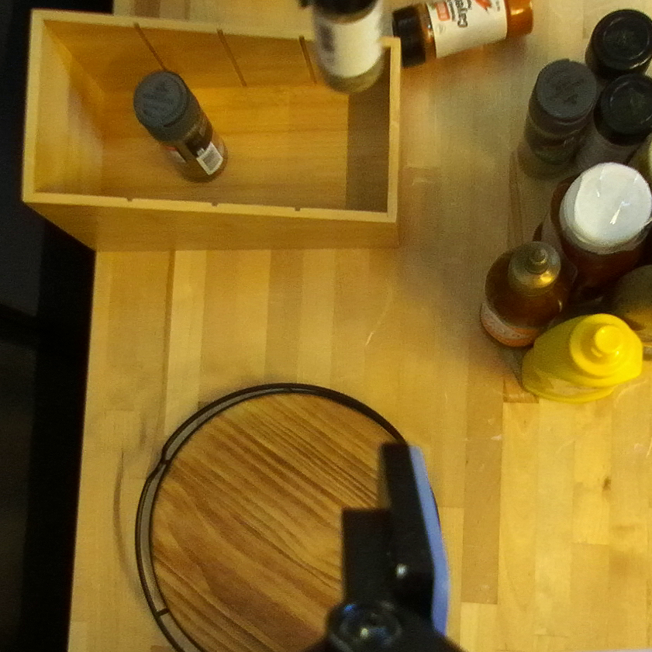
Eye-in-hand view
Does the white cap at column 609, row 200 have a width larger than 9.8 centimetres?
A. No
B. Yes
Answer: A
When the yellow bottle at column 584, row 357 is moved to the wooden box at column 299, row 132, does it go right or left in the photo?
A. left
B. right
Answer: A
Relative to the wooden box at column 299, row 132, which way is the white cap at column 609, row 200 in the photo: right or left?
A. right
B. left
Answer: A
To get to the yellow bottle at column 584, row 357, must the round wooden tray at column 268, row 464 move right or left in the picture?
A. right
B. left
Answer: A
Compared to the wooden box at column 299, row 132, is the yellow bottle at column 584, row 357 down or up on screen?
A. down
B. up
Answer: A
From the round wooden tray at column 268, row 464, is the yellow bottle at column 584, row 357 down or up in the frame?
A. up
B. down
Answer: A
